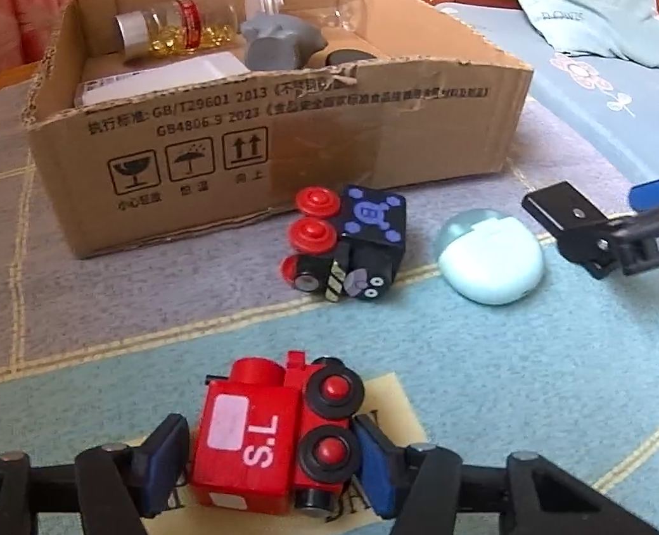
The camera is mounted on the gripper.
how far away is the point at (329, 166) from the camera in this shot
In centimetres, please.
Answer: The camera is 22.3 centimetres from the point at (329, 166).
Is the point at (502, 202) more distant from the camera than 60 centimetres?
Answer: no
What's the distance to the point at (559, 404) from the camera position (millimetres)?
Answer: Looks like 181 millimetres.
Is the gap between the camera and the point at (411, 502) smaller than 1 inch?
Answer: no
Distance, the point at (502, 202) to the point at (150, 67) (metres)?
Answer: approx 0.267 metres
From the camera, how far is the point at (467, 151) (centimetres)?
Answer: 25.3 centimetres, roughly.
